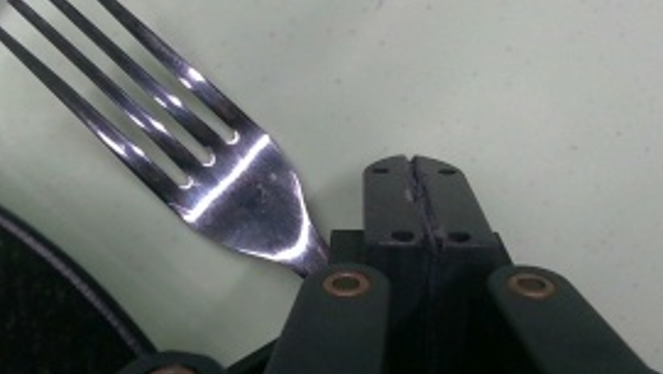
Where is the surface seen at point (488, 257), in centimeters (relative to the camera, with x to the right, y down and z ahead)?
(2.4, 1.1, 7.8)

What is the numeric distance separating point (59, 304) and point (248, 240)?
0.114ft

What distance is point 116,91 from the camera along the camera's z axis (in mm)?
113

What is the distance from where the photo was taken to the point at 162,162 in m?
0.114

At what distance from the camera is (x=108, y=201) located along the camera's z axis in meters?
0.111

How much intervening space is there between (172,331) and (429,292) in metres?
0.053

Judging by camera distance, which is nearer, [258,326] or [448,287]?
[448,287]

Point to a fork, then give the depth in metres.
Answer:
(231, 177), 0.112 metres

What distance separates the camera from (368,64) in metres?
0.116

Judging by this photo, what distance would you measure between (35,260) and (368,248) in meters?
0.059

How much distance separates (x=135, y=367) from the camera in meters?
0.062

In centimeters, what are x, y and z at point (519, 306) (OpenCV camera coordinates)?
(2.5, 1.6, 6.8)

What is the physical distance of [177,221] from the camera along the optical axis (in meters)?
0.111

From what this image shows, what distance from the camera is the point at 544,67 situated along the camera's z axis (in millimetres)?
115

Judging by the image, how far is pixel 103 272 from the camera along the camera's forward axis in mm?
105

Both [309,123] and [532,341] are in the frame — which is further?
[309,123]

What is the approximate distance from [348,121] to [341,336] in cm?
6.0

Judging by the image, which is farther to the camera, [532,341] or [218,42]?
[218,42]
